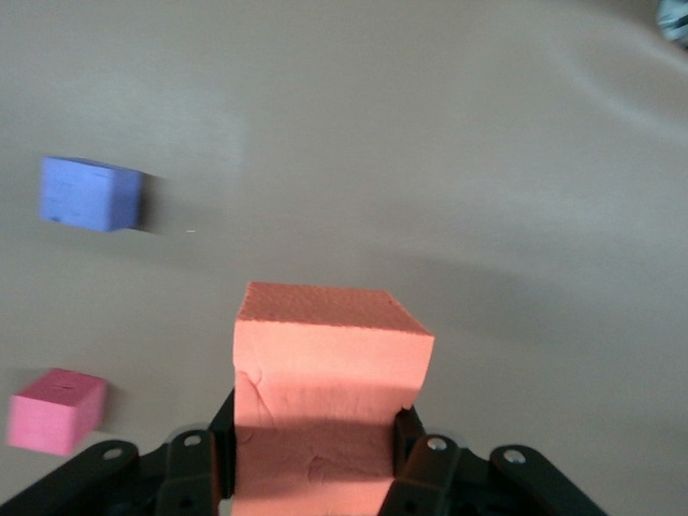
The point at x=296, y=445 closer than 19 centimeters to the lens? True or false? True.
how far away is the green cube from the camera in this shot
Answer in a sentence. I can't see the green cube here.
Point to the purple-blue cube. x=91, y=194
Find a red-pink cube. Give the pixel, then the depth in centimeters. x=57, y=409, 42.0 centimeters
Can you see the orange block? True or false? True.
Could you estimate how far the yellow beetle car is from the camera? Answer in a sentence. I can't see the yellow beetle car here.
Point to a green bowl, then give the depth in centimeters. I can't tell, because I don't see any green bowl.
